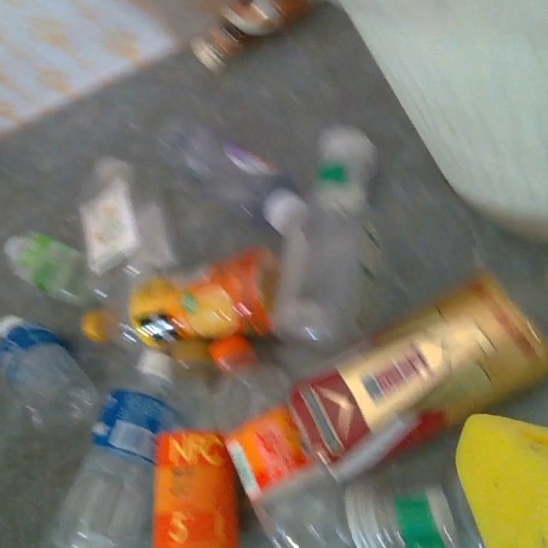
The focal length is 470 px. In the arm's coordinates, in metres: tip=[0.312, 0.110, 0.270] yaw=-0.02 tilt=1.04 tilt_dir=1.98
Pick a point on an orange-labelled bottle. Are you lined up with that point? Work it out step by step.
Orange-labelled bottle: pixel (192, 492)
Going straight down, the gripper lands at: (464, 467)
Gap right in the picture ≈ -0.162 m
Gap up in the picture ≈ -0.013 m
Picture right, in the arm's axes = (cos(yaw), sin(yaw)) = (cos(-0.02), sin(-0.02)) = (1.000, -0.020)
Picture up, in the arm's axes = (-sin(yaw), cos(yaw)) = (0.020, 1.000)
Move = gap right × picture right + gap up × picture up = -0.162 × (1.000, -0.020) + (-0.013) × (0.020, 1.000) = (-0.162, -0.010) m
Target = tip + move = (0.312, 0.110) + (-0.162, -0.010) = (0.150, 0.100) m
Distance to move = √((-0.162)² + (-0.010)²) = 0.162 m
Lined up (within 0.02 m)? 0.162 ≥ 0.02, so no
